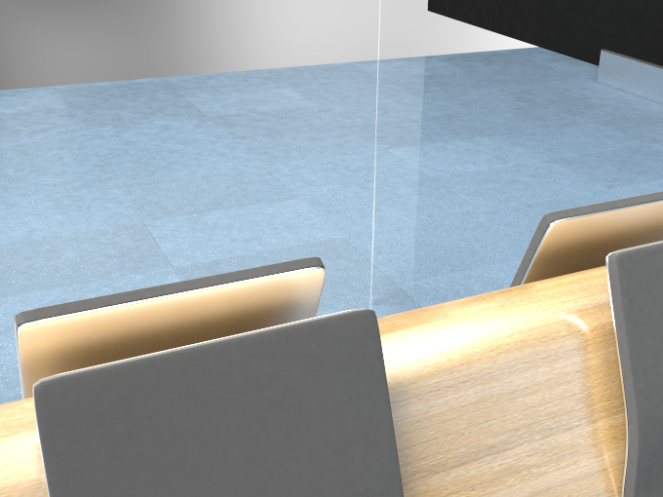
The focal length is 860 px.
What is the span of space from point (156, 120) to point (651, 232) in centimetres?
393

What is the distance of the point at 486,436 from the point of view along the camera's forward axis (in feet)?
4.85

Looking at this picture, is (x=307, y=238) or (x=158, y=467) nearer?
(x=158, y=467)

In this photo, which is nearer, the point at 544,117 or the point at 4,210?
the point at 4,210

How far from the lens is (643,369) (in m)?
1.52

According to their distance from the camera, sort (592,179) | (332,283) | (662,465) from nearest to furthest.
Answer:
(662,465), (332,283), (592,179)

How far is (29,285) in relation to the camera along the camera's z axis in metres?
3.32

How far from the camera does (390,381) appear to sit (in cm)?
140

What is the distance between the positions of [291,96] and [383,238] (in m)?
2.36

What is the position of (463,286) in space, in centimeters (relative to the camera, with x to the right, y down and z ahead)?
(51, 15, 332)

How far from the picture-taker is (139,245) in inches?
144

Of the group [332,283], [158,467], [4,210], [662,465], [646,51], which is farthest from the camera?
[646,51]

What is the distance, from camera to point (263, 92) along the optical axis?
592 cm

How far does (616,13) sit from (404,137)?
8.70 feet

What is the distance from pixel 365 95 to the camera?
5.88 metres

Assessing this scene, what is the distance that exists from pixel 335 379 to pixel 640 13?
5.90 metres

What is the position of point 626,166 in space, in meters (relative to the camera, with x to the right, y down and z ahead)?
(1.61, -0.45, 4.63)

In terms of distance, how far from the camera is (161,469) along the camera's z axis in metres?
1.19

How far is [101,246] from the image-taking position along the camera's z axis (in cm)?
363

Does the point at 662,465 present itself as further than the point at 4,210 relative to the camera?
No

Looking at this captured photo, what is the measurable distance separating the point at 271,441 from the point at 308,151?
3619 mm

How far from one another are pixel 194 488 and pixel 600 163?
3921 mm

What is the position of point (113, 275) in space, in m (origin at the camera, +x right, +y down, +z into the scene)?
(-0.84, 0.10, 3.39)
